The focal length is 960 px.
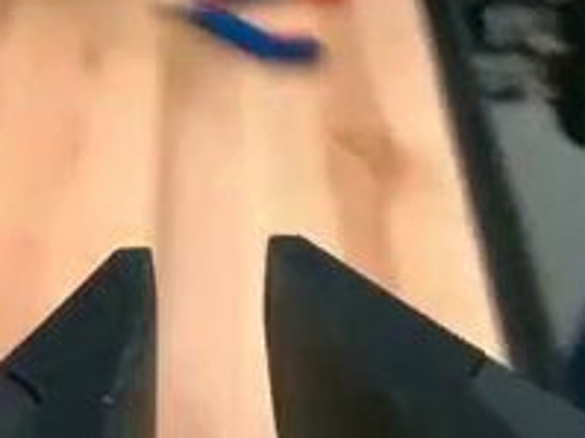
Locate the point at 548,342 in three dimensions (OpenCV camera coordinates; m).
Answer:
(0.094, 0.046, 0.391)

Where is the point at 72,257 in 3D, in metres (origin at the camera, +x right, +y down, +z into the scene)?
(-0.099, 0.017, 0.419)

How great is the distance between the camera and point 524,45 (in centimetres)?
64.4

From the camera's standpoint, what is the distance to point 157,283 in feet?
1.341

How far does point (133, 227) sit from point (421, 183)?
0.427ft

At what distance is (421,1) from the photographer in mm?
523

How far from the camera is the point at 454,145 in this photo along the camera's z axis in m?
0.457

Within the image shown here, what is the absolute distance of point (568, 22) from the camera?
62.8cm

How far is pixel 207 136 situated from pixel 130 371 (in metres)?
0.392

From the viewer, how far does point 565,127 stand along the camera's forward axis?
680 millimetres

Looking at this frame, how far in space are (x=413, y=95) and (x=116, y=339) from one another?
41.1 centimetres

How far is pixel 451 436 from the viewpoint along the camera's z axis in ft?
0.220

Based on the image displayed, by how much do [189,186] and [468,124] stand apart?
5.27 inches

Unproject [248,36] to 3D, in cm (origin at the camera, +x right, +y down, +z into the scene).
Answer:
(-2.4, -9.5, 49.4)

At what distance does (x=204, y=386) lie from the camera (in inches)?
14.87

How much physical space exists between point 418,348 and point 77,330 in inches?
1.10

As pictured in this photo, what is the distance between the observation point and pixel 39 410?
0.215 ft

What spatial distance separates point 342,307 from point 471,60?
1.391ft
